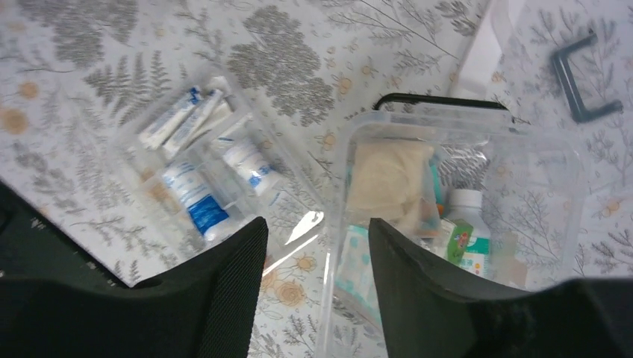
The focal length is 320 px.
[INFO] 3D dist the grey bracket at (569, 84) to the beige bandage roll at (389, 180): 21.3cm.
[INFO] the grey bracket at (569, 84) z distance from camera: 31.4cm.
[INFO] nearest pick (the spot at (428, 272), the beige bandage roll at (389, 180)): The spot at (428, 272).
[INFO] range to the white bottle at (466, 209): 32.5cm.
